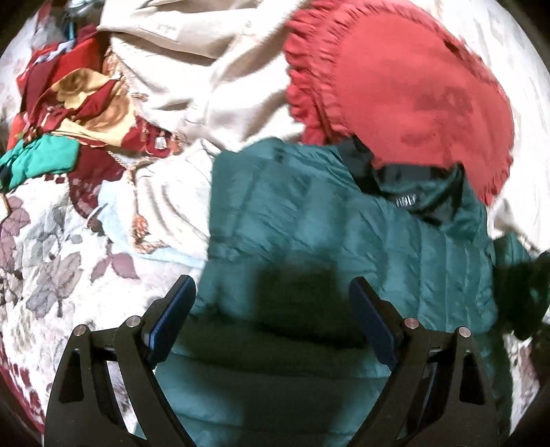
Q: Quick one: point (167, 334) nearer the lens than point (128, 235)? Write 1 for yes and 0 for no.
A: 1
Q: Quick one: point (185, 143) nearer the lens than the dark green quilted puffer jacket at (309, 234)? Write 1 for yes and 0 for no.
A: 0
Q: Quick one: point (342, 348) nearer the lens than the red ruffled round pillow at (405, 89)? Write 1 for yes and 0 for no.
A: 1
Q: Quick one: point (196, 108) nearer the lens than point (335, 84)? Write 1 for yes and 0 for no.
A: 0
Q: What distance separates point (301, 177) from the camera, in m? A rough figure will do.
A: 0.23
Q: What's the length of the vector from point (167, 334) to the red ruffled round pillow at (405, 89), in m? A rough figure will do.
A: 0.30
